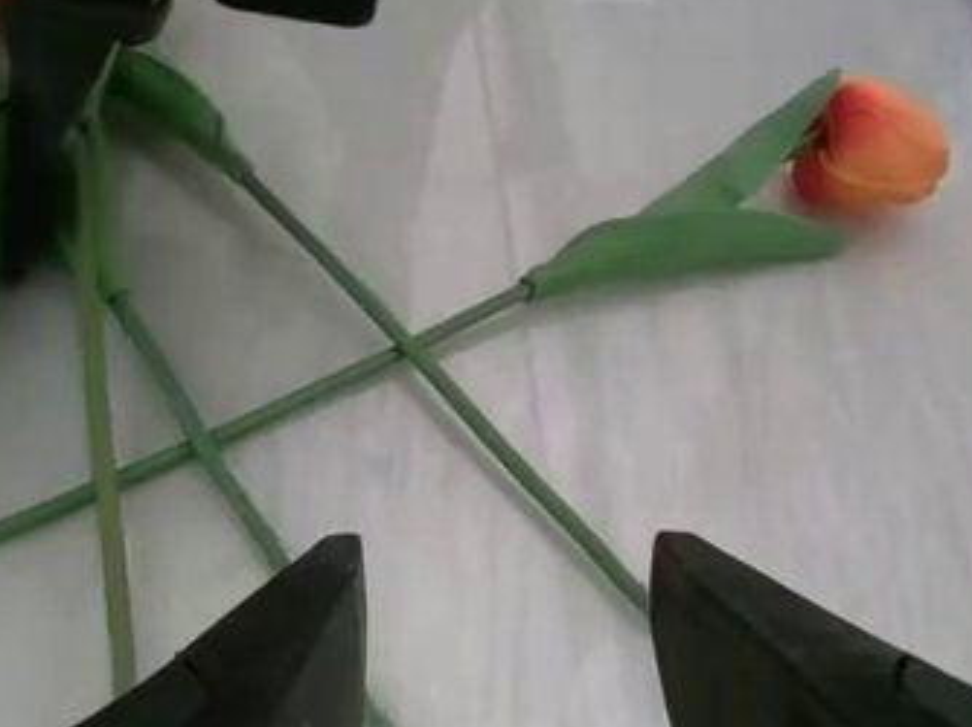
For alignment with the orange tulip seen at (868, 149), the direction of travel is right.
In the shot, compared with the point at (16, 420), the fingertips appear lower.
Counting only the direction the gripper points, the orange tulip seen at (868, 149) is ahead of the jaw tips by 18.4 cm.
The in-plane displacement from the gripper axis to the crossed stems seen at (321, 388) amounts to 3.7 cm left and 2.2 cm down.
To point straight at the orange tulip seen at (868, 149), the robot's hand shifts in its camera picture up.
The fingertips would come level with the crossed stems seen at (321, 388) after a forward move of 13.1 cm.
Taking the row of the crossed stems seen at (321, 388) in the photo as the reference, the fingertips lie below it.
